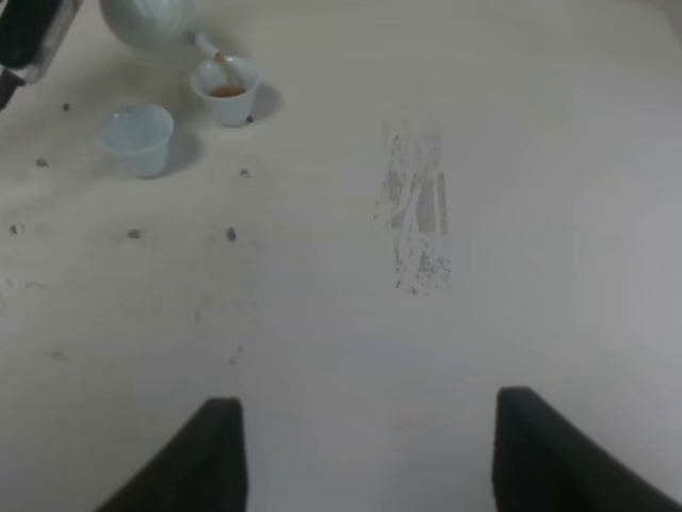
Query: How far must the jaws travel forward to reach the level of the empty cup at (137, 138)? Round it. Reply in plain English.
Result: The forward distance from the fingertips along the tool axis to the empty cup at (137, 138) is 41 cm.
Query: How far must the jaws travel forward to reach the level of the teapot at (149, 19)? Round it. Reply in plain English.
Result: The forward distance from the fingertips along the tool axis to the teapot at (149, 19) is 41 cm.
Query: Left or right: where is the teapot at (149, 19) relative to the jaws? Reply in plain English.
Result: With respect to the fingers, the teapot at (149, 19) is located on the left.
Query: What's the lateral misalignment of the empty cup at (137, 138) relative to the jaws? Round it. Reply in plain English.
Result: The left/right gap between the gripper fingers and the empty cup at (137, 138) measures 16 cm to the left.
